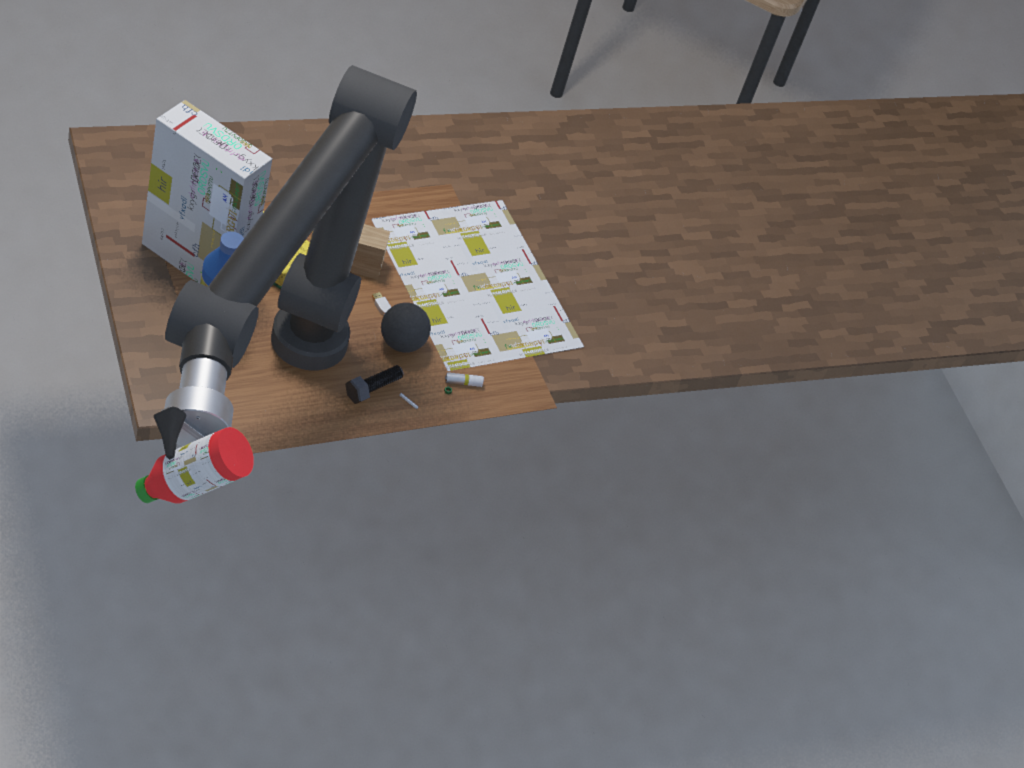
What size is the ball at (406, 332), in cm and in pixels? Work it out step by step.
Real span ≈ 6.7 cm
Edge pixels: (406, 302), (406, 352)
Span in the image = 352 - 302 = 50 px
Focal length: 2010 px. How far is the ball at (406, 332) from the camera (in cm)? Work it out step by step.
Depth = focal length * real span / span in the image = 2010 * 6.7 / 50 = 269.3 cm
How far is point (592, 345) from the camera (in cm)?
282.5
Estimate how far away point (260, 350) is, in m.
2.682
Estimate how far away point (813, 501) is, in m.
3.654
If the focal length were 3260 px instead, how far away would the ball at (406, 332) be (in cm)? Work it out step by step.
Depth = focal length * real span / span in the image = 3260 * 6.7 / 50 = 436.8 cm
